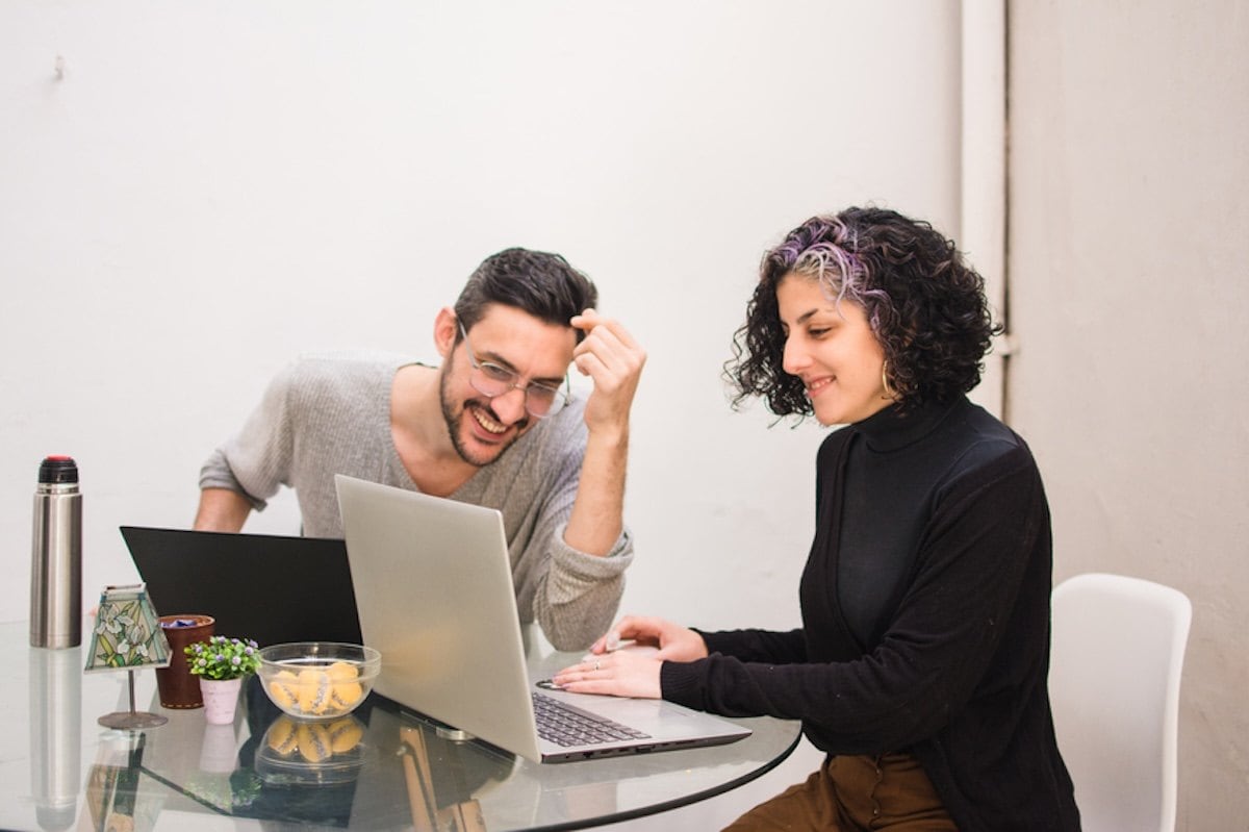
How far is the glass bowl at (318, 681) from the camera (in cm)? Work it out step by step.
Edge pixels: (256, 671), (379, 671)
True span across the line of sight ≈ 15.4 cm
Span in pixels = 379 - 256 = 123 px
Focal length ≈ 1230 px
Distance from the camera = focal length × true span / span in pixels = 1230 × 15.4 / 123 = 154.0 cm
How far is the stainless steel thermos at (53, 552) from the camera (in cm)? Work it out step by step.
Edge pixels: (59, 455), (55, 650)
True span across the line of sight ≈ 30.3 cm
Span in pixels = √((59 - 55)² + (650 - 455)²) = 195 px
Distance from the camera = focal length × true span / span in pixels = 1230 × 30.3 / 195 = 191.1 cm
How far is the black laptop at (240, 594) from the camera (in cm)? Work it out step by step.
Edge pixels: (140, 579), (354, 592)
True span across the line of sight ≈ 30.8 cm
Span in pixels = √((354 - 140)² + (592 - 579)²) = 214 px
Distance from the camera = focal length × true span / span in pixels = 1230 × 30.8 / 214 = 177.0 cm
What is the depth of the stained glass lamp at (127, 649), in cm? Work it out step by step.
Edge pixels: (131, 584), (123, 731)
True span across the line of sight ≈ 18.7 cm
Span in pixels = √((131 - 123)² + (731 - 584)²) = 147 px
Distance from the camera = focal length × true span / span in pixels = 1230 × 18.7 / 147 = 156.5 cm
